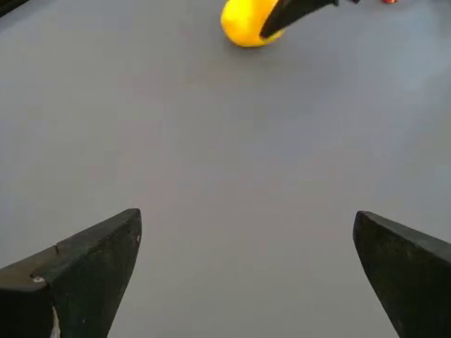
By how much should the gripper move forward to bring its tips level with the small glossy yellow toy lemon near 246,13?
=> about 27.9cm
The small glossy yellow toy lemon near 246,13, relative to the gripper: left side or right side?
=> right
